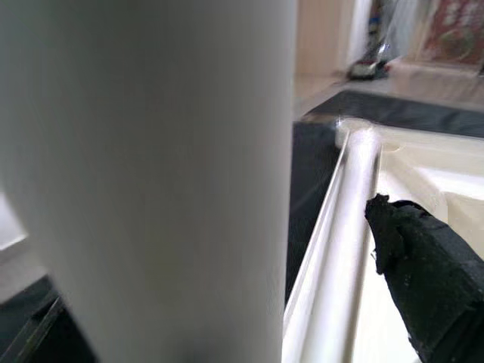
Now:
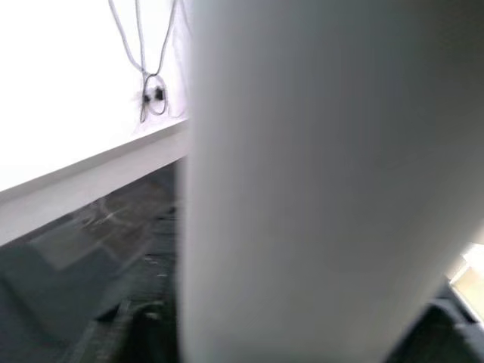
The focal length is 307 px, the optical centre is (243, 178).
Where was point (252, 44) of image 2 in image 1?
out of view
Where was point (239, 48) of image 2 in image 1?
out of view
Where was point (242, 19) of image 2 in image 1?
out of view
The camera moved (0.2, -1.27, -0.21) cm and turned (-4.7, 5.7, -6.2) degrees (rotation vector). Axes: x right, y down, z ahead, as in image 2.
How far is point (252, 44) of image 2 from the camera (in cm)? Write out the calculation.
Same point in image 1: out of view, so can't triangulate
Estimated depth: about 4.5 cm
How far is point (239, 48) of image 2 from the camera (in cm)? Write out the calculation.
Same point in image 1: out of view, so can't triangulate
Estimated depth: about 4.5 cm
